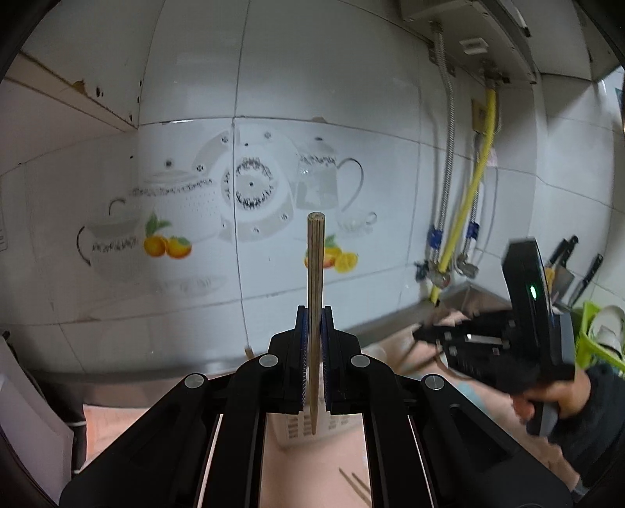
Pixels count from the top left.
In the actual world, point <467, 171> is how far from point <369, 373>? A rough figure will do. Around 60cm
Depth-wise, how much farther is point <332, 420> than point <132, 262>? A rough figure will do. Around 5cm
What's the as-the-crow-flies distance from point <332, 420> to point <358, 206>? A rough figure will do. Around 33cm
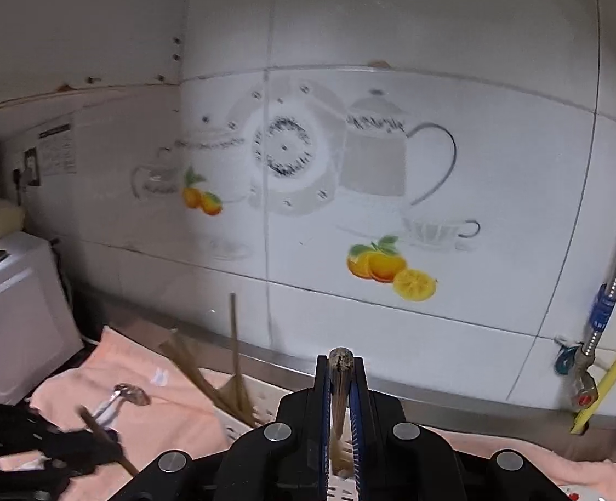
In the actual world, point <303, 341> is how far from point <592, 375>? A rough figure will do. Around 39cm
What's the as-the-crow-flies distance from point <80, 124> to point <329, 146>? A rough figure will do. Around 45cm
